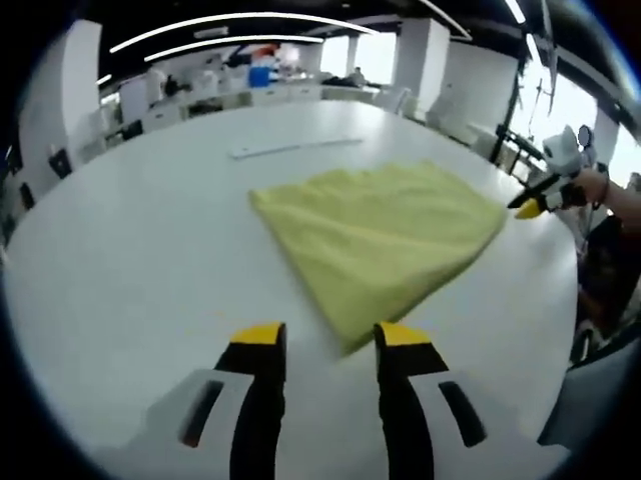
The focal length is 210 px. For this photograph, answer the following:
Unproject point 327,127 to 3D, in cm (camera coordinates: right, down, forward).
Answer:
(-0.4, -28.4, 50.7)

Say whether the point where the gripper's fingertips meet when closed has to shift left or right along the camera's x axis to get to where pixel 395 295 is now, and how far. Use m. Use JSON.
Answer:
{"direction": "right", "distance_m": 0.056}

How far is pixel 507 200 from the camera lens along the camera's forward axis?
0.339 metres

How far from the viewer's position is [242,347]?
80 millimetres

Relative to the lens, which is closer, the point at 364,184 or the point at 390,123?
the point at 364,184

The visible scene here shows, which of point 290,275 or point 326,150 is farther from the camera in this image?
point 326,150

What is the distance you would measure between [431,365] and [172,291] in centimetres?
19.0

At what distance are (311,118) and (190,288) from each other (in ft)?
1.951

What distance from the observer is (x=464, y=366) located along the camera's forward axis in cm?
11.5

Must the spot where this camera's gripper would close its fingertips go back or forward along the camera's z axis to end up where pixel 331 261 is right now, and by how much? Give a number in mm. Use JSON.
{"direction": "forward", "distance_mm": 57}

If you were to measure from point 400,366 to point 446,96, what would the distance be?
5.136 metres

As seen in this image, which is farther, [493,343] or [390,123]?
[390,123]

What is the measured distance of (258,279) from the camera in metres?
0.164

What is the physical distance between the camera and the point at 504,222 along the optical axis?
0.882 feet

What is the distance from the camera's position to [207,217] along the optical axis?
213mm

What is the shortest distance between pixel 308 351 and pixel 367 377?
0.043m

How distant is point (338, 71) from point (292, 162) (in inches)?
229.85

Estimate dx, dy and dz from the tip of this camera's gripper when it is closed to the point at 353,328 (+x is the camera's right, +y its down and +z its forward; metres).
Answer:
(0.020, 0.015, 0.015)

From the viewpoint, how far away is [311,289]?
0.530 feet

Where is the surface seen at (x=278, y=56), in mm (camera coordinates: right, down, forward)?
(-1268, -4573, 3864)

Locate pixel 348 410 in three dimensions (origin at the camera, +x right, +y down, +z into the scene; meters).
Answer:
(0.012, 0.107, 0.097)

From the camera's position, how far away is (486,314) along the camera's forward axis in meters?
0.149

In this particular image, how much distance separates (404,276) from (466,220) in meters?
0.159

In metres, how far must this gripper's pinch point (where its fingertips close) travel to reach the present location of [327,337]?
0.022

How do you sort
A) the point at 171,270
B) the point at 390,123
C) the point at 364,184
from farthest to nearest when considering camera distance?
the point at 390,123
the point at 364,184
the point at 171,270

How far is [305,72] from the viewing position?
4.253m

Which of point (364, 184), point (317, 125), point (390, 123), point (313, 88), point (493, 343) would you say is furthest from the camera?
point (313, 88)
